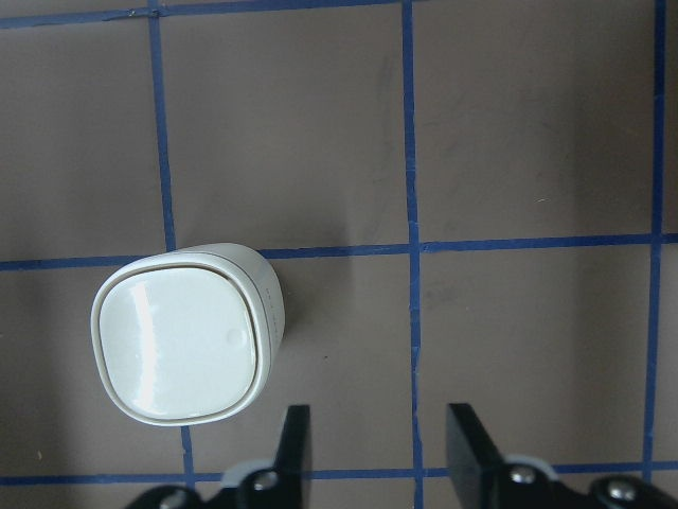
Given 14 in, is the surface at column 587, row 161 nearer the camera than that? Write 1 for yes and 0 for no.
0
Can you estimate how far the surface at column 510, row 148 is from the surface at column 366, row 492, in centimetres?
They're about 38.2 cm apart.
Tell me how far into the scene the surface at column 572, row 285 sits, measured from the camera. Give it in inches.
I'd estimate 19.0 in.
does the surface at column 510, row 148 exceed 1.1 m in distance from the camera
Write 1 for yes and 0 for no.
0
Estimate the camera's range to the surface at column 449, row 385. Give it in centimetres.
About 50.0 cm.
